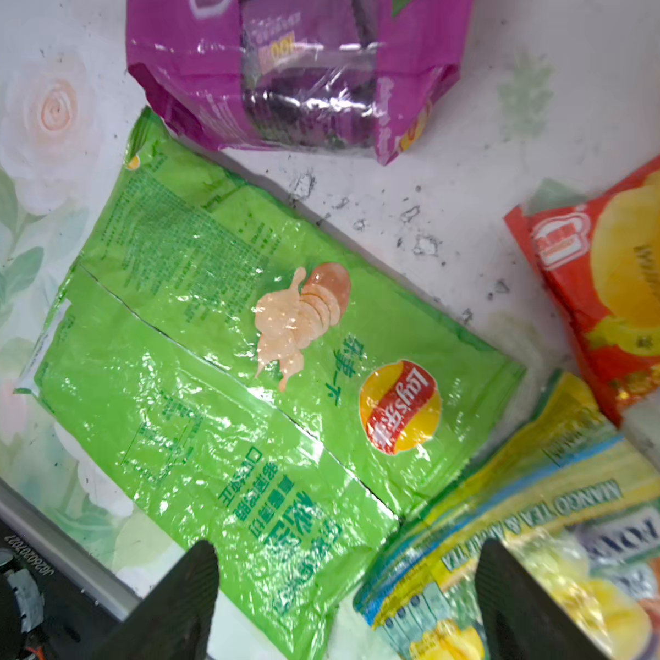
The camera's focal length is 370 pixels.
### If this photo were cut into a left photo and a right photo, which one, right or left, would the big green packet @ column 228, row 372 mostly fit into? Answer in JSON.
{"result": "left"}

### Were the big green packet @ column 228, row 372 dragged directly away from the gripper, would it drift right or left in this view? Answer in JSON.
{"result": "left"}

